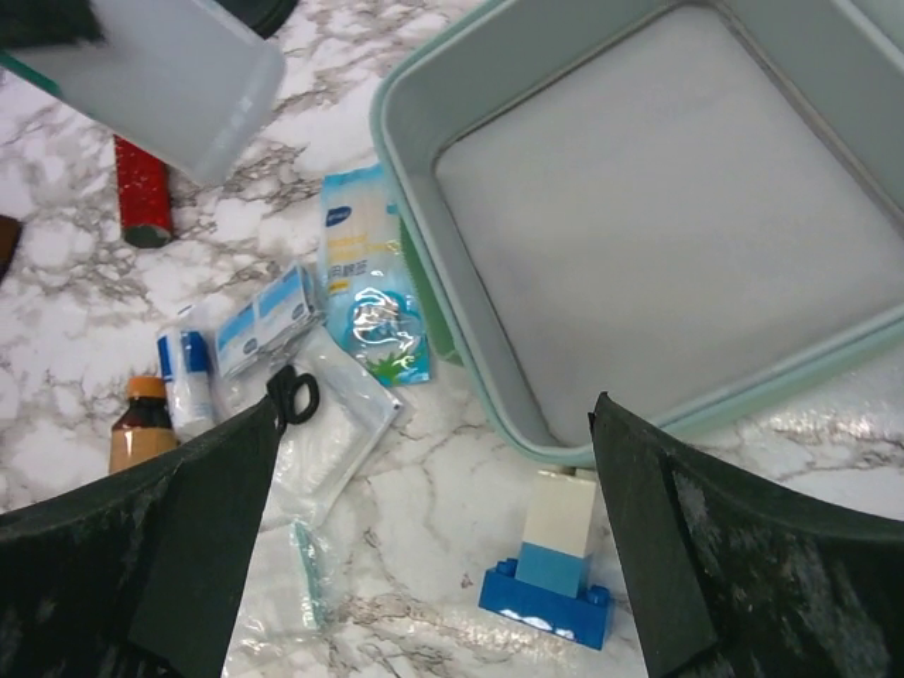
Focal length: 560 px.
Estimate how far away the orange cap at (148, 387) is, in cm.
40.9
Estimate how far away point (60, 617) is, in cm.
6.8
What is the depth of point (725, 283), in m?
0.302
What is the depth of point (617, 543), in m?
0.131
